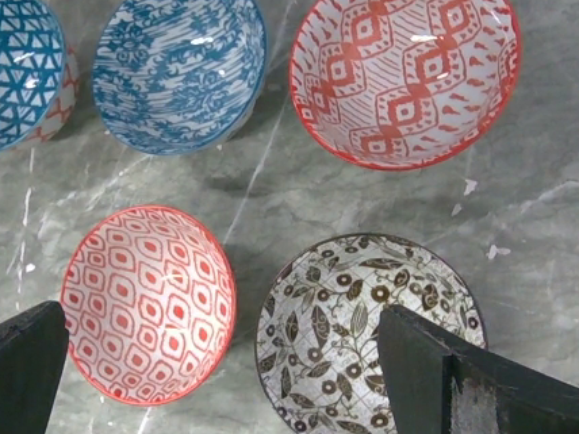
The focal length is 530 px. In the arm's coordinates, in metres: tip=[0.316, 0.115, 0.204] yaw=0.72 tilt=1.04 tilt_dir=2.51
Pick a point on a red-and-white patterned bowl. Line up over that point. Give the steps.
Red-and-white patterned bowl: pixel (403, 66)
Spot straight below the gripper: (341, 311)
Offset right in the picture: about 0.041 m
Offset up in the picture: about 0.149 m
Picture right, in the arm's axes = (cos(yaw), sin(yaw)) = (cos(0.72), sin(0.72)) = (0.752, 0.659)
Picture up, in the arm's axes = (-sin(yaw), cos(yaw)) = (-0.659, 0.752)
Move = offset right * picture right + offset up * picture up = 0.041 * (0.752, 0.659) + 0.149 * (-0.659, 0.752) = (-0.067, 0.139) m
New position = tip + move = (0.316, 0.115) + (-0.067, 0.139) = (0.249, 0.254) m
Length of the move = sqrt((-0.067)^2 + 0.139^2) = 0.154 m
Lined up to begin with (within 0.02 m)? 0.154 >= 0.02, so no
